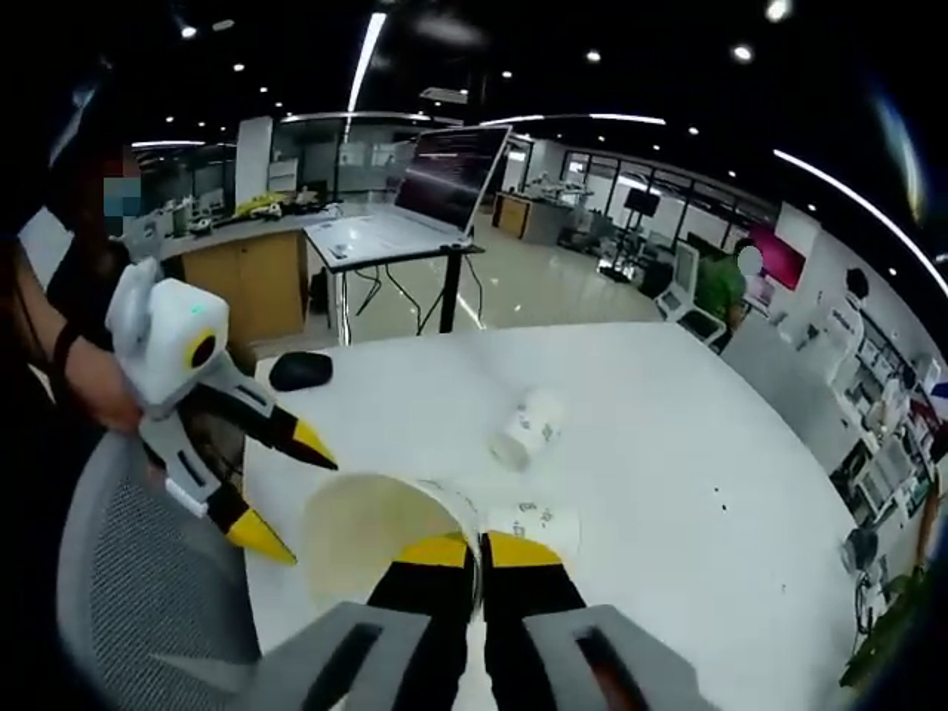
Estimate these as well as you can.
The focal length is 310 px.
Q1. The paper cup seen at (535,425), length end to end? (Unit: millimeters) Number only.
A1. 99

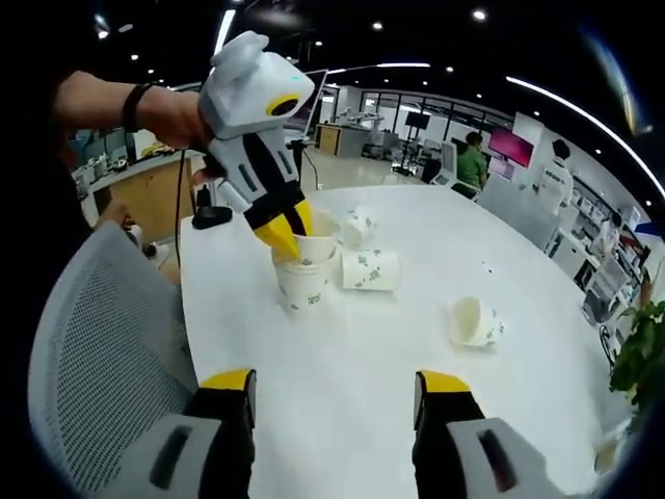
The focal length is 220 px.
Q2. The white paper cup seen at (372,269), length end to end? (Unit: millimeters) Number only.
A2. 82

